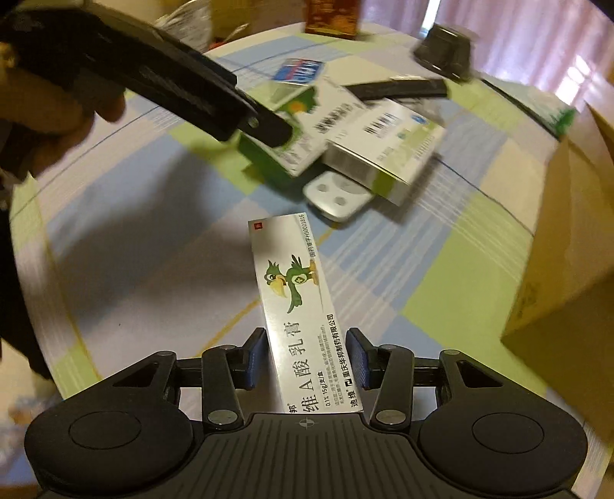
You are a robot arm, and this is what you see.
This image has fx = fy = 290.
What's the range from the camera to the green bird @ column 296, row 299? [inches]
That's 5.6 inches.
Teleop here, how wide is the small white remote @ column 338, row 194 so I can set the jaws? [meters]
0.040 meters or so.
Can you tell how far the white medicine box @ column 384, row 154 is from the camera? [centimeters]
Depth: 19.4 centimeters.
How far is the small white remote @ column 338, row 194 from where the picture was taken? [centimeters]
I'd say 20.4 centimeters.
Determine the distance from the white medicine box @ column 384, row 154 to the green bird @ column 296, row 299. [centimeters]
Just about 12.8 centimeters.
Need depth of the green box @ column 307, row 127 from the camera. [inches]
The depth is 8.1 inches.
